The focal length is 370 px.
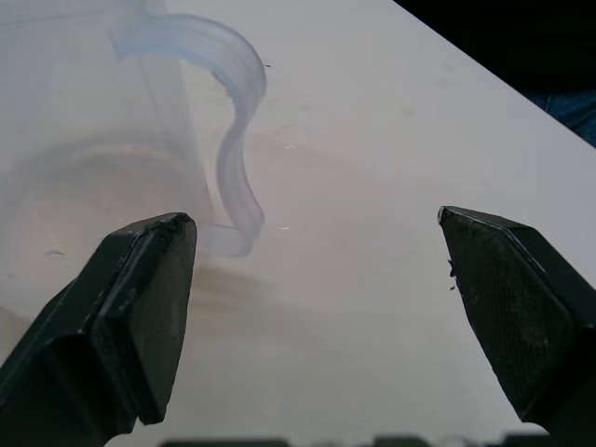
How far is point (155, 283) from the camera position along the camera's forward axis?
67 mm

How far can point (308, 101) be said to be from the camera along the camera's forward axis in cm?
24.6

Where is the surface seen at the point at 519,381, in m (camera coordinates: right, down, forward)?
(0.041, 0.030, 0.067)

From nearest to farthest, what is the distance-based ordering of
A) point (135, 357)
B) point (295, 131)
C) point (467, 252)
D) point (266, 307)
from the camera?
point (135, 357), point (467, 252), point (266, 307), point (295, 131)

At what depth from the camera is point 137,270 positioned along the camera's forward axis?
6.4cm

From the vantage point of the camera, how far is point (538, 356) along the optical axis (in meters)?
0.063

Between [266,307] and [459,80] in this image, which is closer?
[266,307]

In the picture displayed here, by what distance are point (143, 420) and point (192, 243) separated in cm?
4.3

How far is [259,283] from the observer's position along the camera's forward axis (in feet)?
0.494

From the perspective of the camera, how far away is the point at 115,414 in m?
0.062

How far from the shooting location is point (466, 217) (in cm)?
8.6

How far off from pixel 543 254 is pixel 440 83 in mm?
248

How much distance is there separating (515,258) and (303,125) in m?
0.177

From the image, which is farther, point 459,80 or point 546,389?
point 459,80

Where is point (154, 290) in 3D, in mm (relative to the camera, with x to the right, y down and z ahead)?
(-26, 13, 66)

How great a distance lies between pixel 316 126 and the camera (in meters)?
0.229
